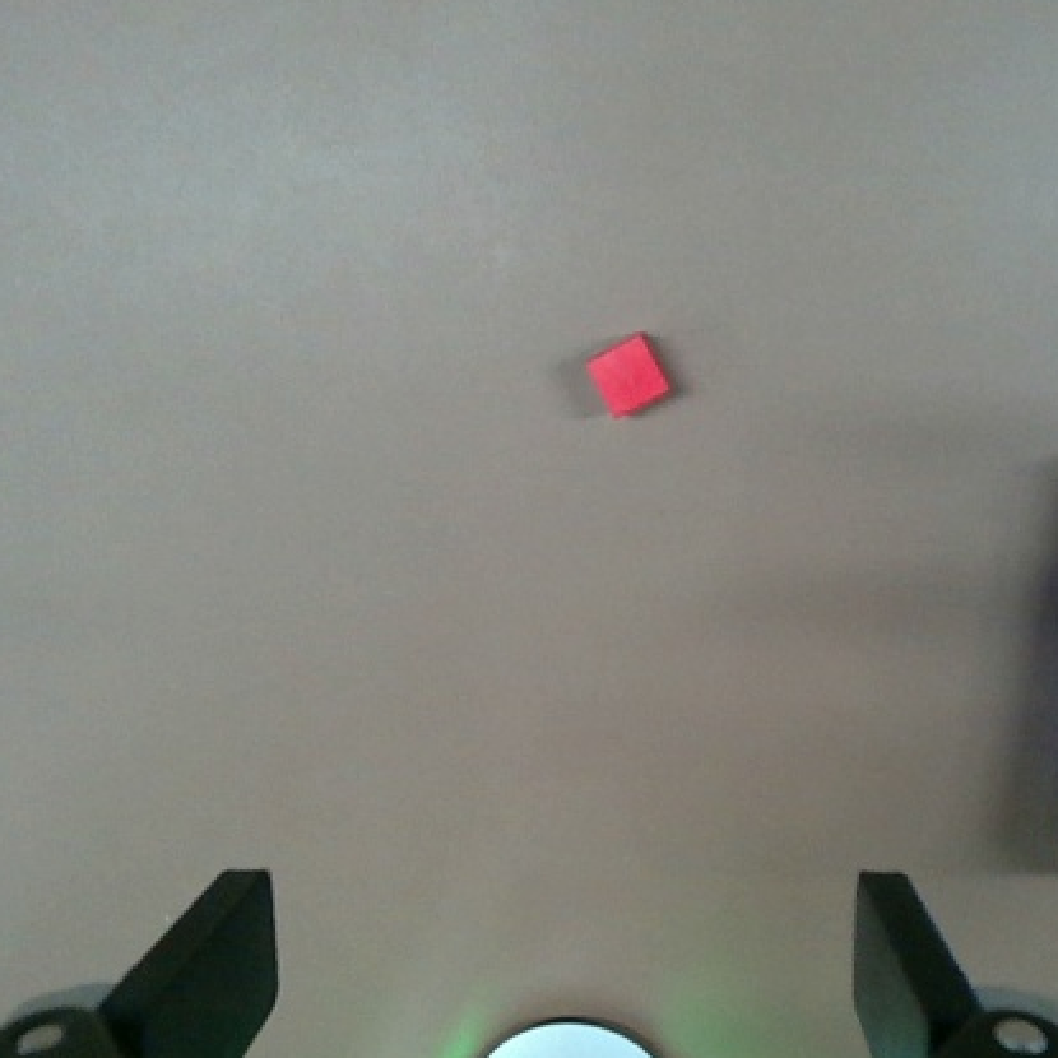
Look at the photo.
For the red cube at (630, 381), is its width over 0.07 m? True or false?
False.
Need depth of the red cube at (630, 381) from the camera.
I'd estimate 54.6 cm.
